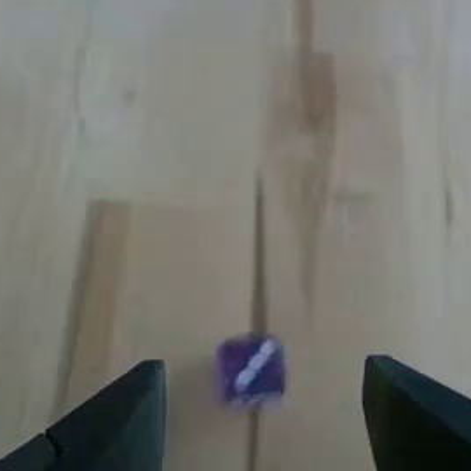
Would you mind estimating how wide the tiny translucent purple die is? I need it in cm.
Answer: approx. 1.5 cm
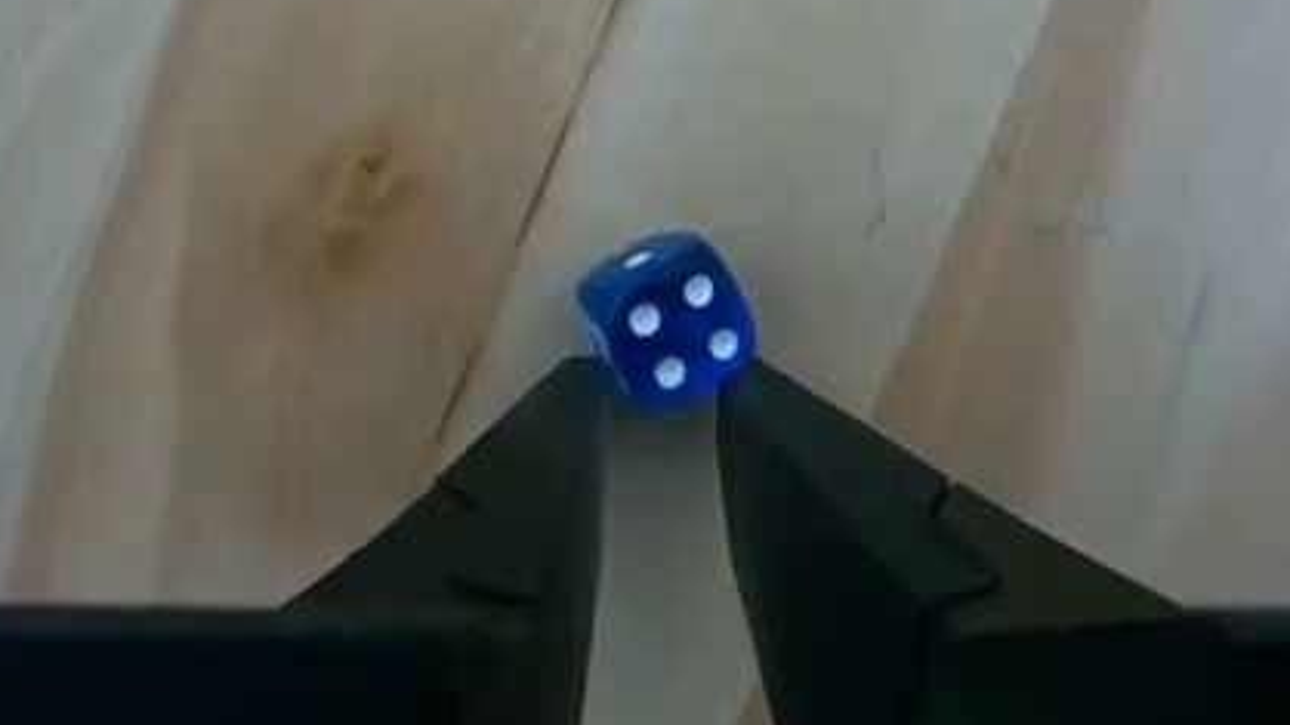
Would you mind estimating how wide the small blue die is? I need it in cm.
Answer: approx. 1.5 cm
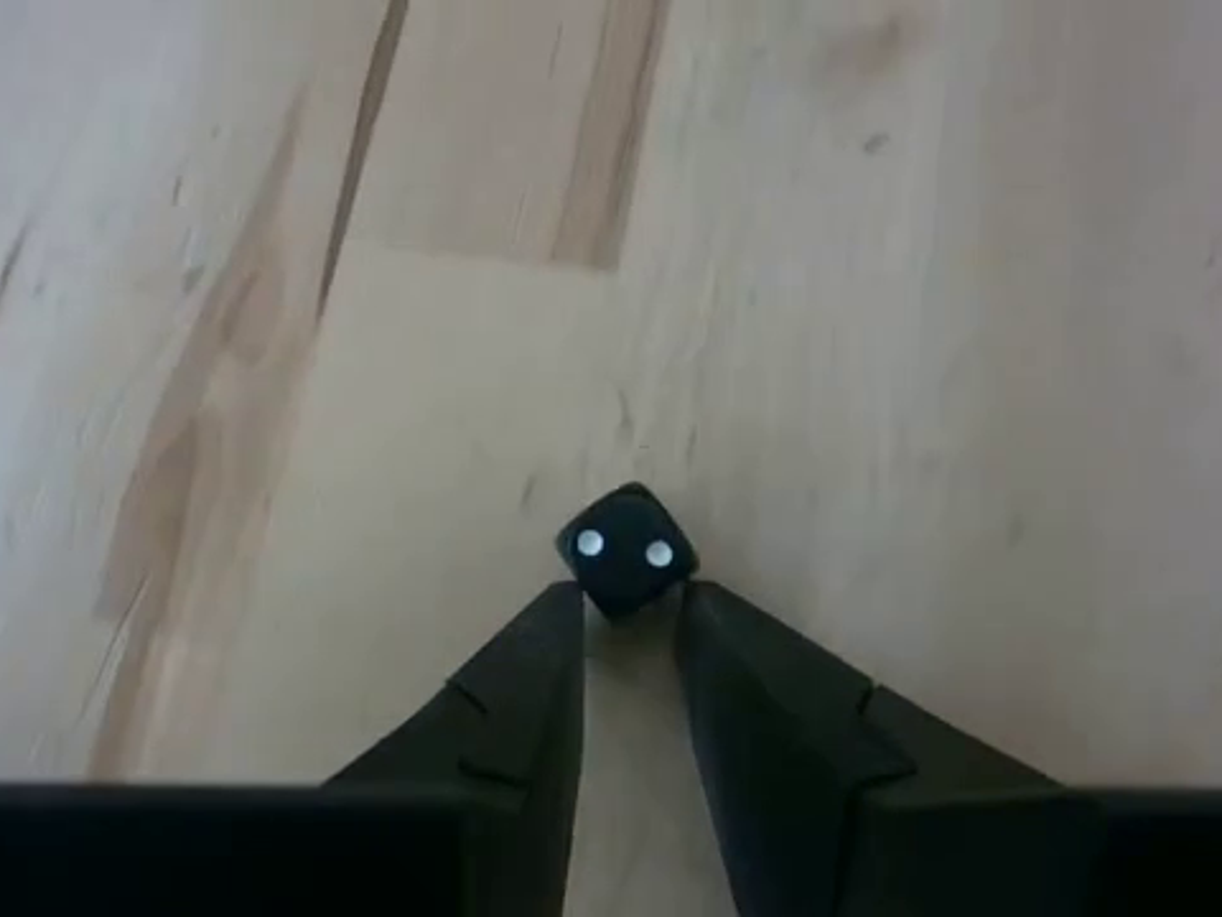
Would you mind estimating how wide the black die @ [622, 543] is? I need it in cm.
Answer: approx. 1.4 cm
